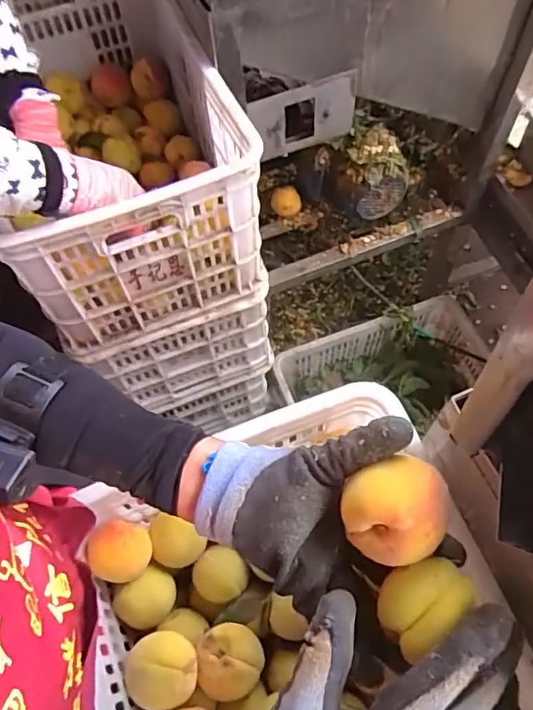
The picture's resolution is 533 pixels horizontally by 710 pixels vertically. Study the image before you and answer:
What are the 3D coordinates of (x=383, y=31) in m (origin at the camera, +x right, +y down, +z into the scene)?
(0.184, -0.501, 0.857)

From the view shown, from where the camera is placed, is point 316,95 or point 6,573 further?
point 316,95

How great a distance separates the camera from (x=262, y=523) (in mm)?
328

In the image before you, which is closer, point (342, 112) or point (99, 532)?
point (99, 532)

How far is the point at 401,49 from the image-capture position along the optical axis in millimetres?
896

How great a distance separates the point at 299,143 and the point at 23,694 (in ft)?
2.974

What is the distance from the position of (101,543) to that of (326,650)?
302 mm

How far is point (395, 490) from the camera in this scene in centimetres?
29.7

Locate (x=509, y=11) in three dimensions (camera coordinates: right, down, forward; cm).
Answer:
(40.0, -56.1, 89.6)

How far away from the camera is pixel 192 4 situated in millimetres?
726

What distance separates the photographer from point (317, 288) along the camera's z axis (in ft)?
5.837

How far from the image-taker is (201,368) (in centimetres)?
104.6

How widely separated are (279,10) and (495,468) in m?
0.623

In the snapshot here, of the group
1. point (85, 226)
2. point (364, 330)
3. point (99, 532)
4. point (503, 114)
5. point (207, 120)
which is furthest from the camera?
point (364, 330)

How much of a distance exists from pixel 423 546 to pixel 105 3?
0.989 meters

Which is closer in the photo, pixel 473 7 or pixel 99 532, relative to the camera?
pixel 99 532

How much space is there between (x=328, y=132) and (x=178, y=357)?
18.92 inches

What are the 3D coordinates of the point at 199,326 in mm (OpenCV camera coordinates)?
(-112, -46, 917)

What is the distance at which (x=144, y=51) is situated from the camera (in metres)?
0.994

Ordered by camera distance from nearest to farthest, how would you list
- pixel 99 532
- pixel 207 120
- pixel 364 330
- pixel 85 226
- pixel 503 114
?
1. pixel 99 532
2. pixel 85 226
3. pixel 207 120
4. pixel 503 114
5. pixel 364 330

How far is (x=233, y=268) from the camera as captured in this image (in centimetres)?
84.3

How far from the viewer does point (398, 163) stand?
1182mm

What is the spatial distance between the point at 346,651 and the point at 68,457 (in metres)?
0.214
